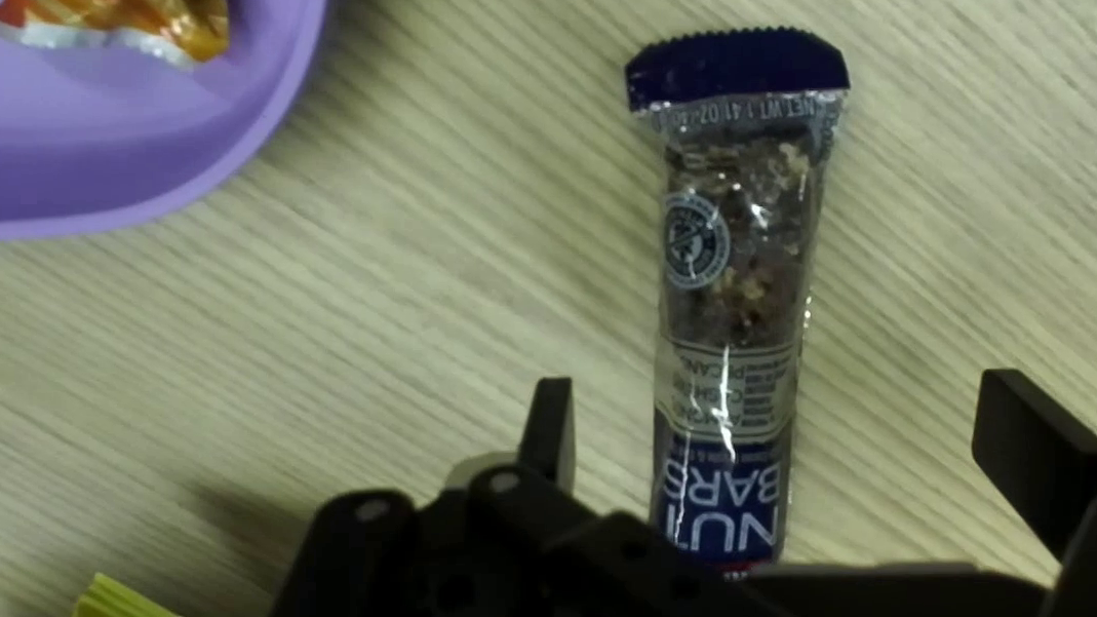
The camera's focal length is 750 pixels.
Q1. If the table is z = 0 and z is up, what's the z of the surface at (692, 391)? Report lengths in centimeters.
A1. 2.0

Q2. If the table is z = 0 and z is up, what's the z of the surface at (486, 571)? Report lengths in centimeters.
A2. 8.8

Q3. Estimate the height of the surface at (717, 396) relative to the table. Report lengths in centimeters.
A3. 2.2

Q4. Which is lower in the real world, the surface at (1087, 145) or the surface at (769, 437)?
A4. surface at (1087, 145)

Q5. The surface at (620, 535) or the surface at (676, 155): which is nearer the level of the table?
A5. surface at (676, 155)

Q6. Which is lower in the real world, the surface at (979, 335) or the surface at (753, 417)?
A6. surface at (979, 335)

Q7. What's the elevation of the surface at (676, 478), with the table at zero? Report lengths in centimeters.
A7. 1.8

